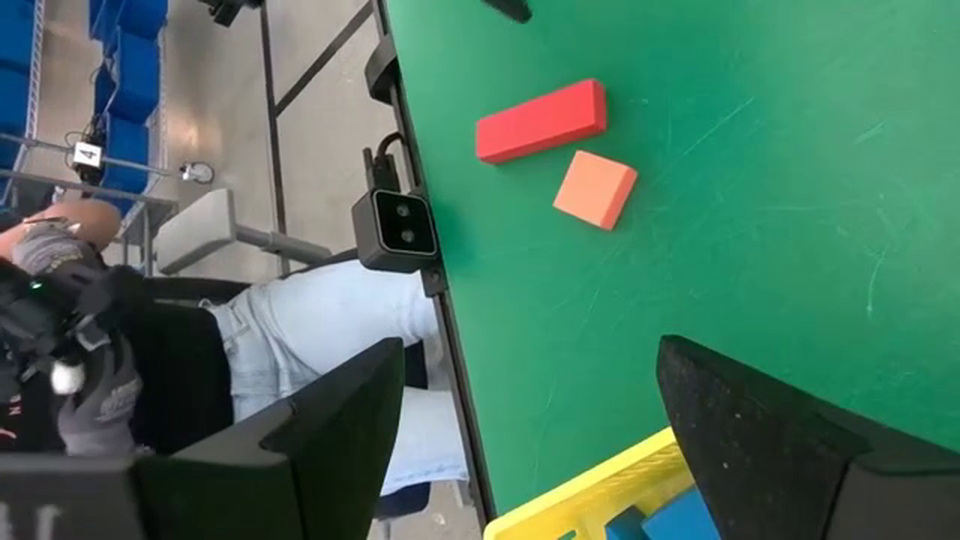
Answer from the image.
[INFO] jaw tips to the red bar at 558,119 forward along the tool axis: 7 inches
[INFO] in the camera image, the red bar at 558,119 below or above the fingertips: Above
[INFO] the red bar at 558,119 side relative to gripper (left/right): Right
